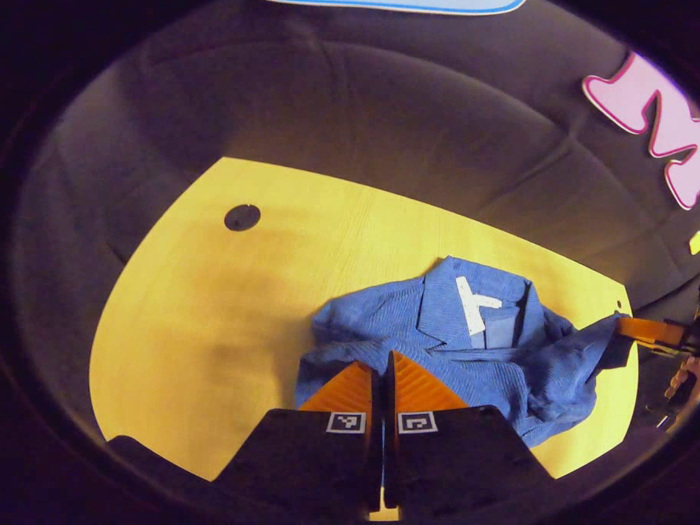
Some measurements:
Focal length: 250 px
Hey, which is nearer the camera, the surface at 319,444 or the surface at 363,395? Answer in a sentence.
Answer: The surface at 319,444 is nearer.
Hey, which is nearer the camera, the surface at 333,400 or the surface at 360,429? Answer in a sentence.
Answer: The surface at 360,429 is nearer.
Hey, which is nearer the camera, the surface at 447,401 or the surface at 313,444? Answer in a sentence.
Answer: The surface at 313,444 is nearer.
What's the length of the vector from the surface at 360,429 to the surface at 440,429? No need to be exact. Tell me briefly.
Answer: 1 in or so.
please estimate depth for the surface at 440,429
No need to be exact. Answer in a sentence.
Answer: The camera is 2 in from the surface at 440,429.
